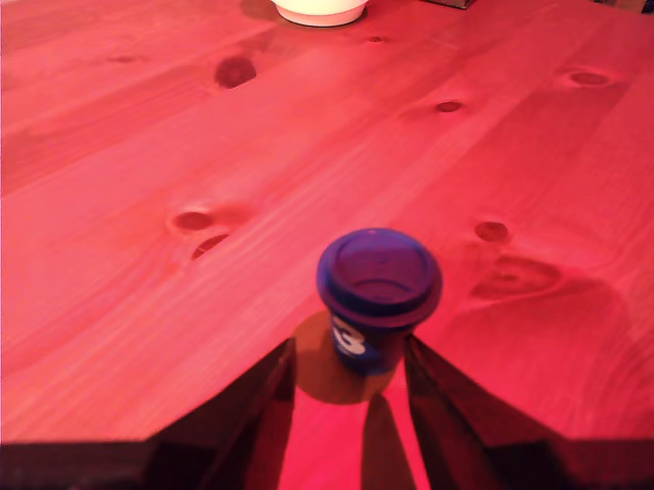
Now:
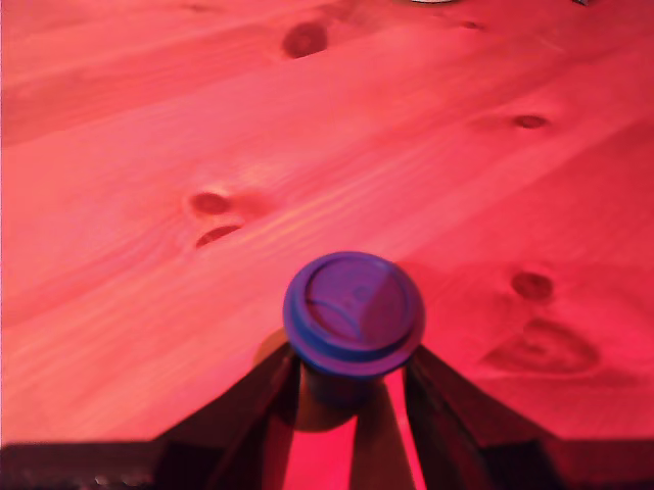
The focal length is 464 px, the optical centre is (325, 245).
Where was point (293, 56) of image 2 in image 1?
[229, 86]
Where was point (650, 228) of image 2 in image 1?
[567, 169]
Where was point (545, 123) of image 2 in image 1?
[460, 105]
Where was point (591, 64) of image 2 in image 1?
[483, 55]
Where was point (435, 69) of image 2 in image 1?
[358, 78]
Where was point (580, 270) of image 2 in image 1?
[524, 211]
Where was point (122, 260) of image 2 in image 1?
[125, 285]
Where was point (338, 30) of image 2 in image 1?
[262, 59]
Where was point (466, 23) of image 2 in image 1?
[371, 38]
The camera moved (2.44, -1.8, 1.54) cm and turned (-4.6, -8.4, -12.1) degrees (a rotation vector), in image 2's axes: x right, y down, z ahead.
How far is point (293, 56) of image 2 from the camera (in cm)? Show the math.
Match in image 1: (229, 86)
Lens distortion: small
Without the rotation = (229, 86) rotated by (4.6, 8.4, 12.1) degrees = (336, 36)
Parallax in x = 336 - 293 = 43 px
Pixels from centre = 336 - 325 = 11 px
Depth = (focal length · move right - pixels from centre · move ahead) / parallax = (464 · 2.44 - 11 · 1.54) / 43 = (1132.16 - 16.94) / 43 = 1115.22 / 43 = 25.9 cm
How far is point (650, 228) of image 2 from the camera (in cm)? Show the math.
Match in image 1: (567, 169)
Lens distortion: small
Without the rotation = (567, 169) rotated by (4.6, 8.4, 12.1) degrees = (681, 187)
Parallax in y = 187 - 228 = -41 px
Pixels from centre = 187 - 245 = -58 px
Depth = (focal length · move down - pixels from centre · move ahead) / parallax = (464 · (-1.8) - (-58) · 1.54) / (-41) = (-835.2 - (-89.32)) / (-41) = -745.88 / (-41) = 18.2 cm
